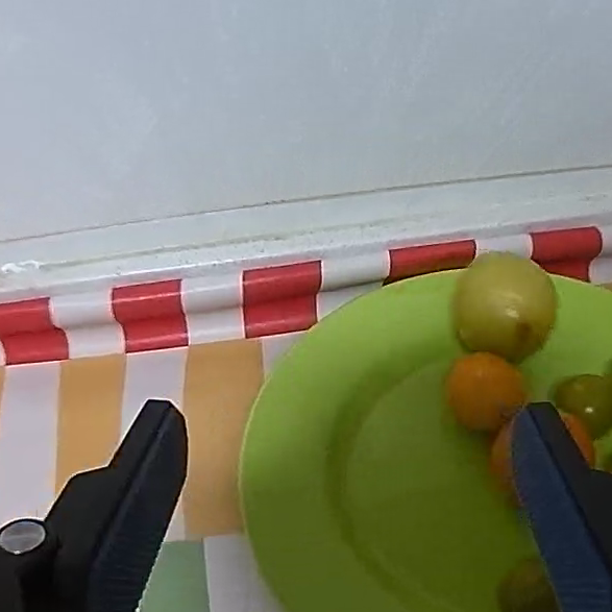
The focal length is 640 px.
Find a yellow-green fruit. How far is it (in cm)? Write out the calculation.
Position in the image: (503, 296)
Edge pixels: (453, 293), (554, 318)
Size in the image = sqrt((554 - 453)^2 + (318 - 293)^2) = 104 px
True size: about 4.8 cm
Distance = focal length * true size / size in the image = 640 * 4.8 / 104 = 29.5 cm
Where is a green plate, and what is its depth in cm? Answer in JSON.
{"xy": [382, 527], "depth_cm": 22.9}
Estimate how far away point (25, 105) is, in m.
0.248
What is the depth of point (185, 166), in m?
0.282
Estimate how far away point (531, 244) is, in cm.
31.4
